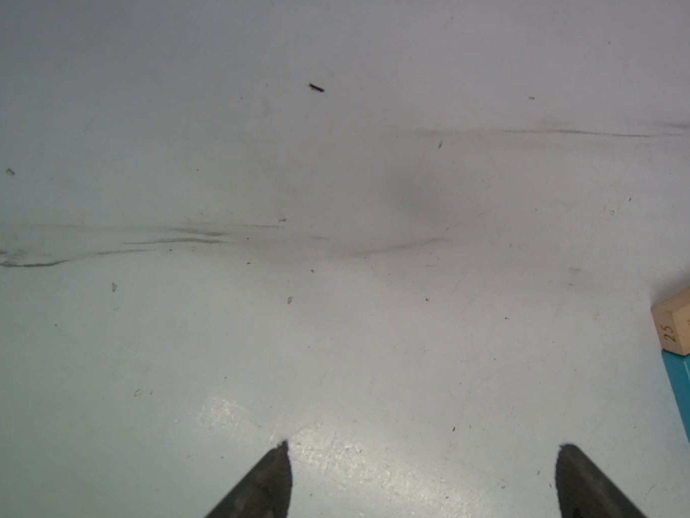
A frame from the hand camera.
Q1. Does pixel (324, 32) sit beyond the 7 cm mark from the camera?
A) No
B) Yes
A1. B

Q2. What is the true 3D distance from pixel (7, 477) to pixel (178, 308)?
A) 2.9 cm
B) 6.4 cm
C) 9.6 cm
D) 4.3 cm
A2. C

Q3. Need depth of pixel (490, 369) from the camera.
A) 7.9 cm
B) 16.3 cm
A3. B

